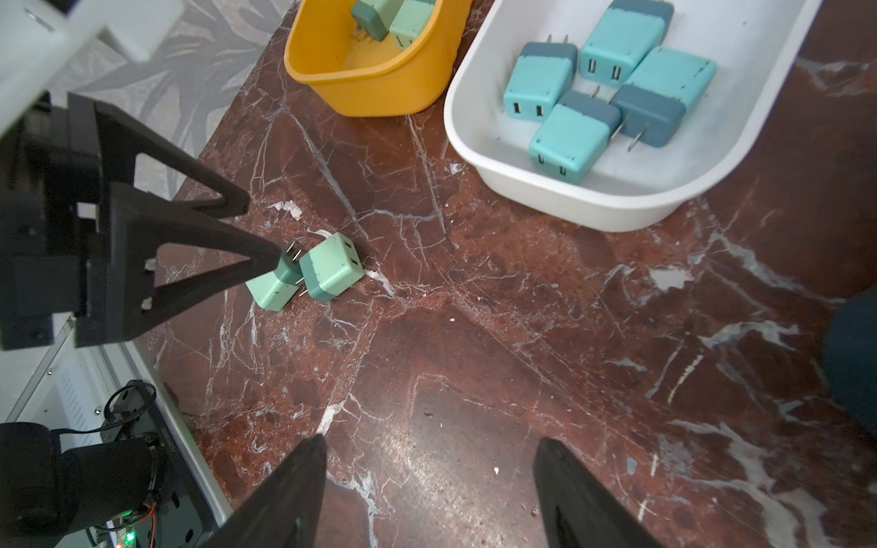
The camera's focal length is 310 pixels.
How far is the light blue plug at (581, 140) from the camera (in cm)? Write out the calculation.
True size ~ 4.3 cm
Endpoints: (547, 117), (601, 153)
Size in pixels = sqrt((601 - 547)**2 + (153 - 117)**2) = 65 px
Distance from the camera = focal length * true size / size in pixels = 310 * 4.3 / 65 = 20.5 cm
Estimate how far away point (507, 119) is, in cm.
25.8
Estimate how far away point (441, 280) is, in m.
0.25
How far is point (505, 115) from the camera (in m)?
0.26
